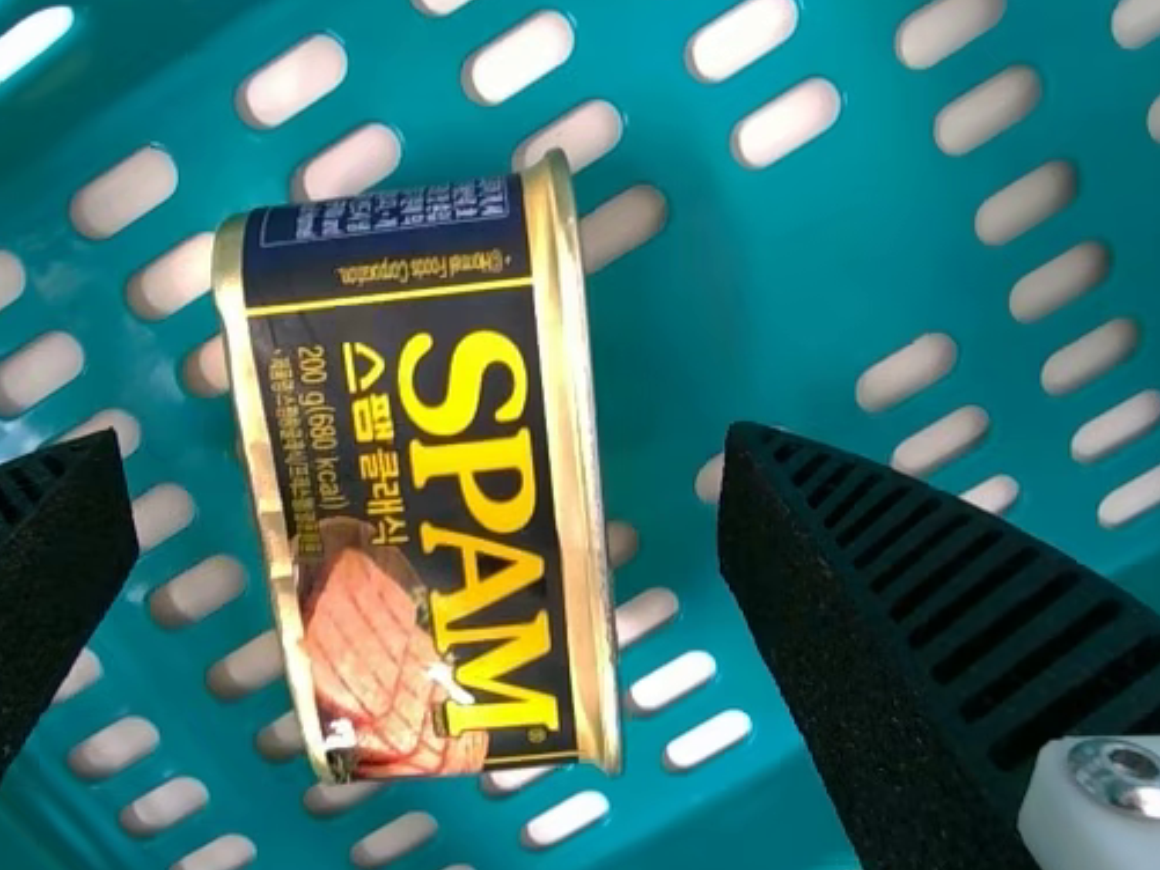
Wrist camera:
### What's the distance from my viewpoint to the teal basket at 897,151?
Approx. 17.3 cm

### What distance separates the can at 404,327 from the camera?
Approx. 12.3 cm

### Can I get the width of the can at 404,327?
Approx. 4.9 cm

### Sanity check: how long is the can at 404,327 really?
Approx. 8.9 cm

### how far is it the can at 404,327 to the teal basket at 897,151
Approx. 11.1 cm

